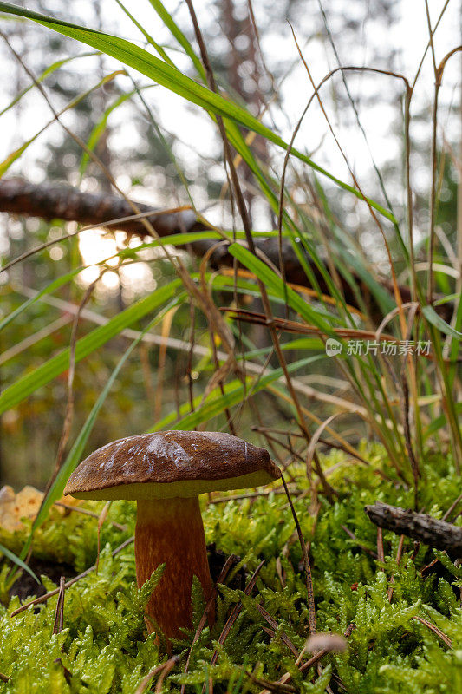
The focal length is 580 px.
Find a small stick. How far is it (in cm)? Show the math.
Pixel: (307, 566)
Edges: (281, 474), (315, 631)
Apparent span = sqrt((315 - 281)^2 + (631 - 474)^2) = 161 px
True span ≈ 6.2 cm
Depth = focal length * true span / apparent span = 580 * 6.2 / 161 = 22.3 cm
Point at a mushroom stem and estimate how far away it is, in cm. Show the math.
Pixel: (178, 555)
Edges: (169, 500), (169, 647)
Apparent span = 647 - 500 = 147 px
True span ≈ 5.9 cm
Depth = focal length * true span / apparent span = 580 * 5.9 / 147 = 23.3 cm
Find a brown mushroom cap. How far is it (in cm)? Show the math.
Pixel: (172, 466)
Edges: (71, 474), (269, 459)
Apparent span = sqrt((269 - 71)^2 + (474 - 459)^2) = 199 px
True span ≈ 7.0 cm
Depth = focal length * true span / apparent span = 580 * 7.0 / 199 = 20.4 cm
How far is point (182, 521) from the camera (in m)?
0.233
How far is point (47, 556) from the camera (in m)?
0.320
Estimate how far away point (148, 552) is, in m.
0.233
